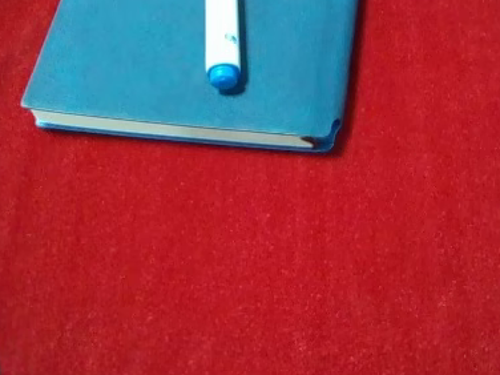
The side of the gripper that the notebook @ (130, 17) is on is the left.
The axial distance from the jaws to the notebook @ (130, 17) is 29.9 cm.
